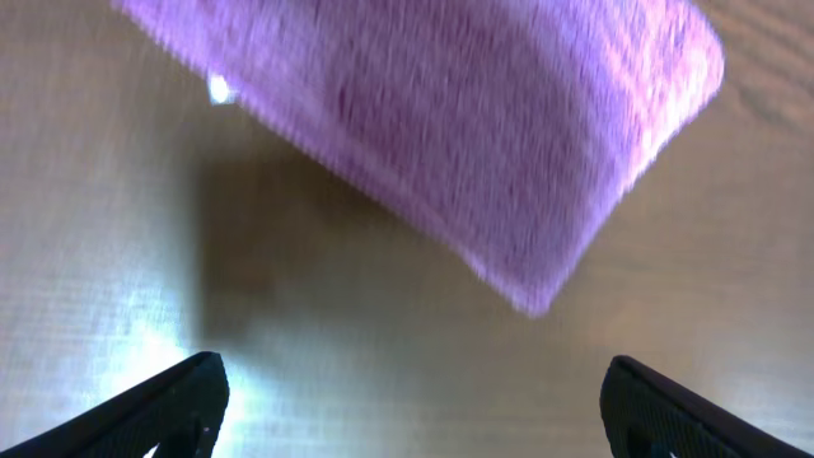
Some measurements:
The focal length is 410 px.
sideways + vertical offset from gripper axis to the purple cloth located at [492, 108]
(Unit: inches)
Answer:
Right by 0.9 in, up by 2.1 in
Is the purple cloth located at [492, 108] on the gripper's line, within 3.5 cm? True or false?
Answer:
False
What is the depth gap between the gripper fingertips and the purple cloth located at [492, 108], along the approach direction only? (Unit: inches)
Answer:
About 1.7 in
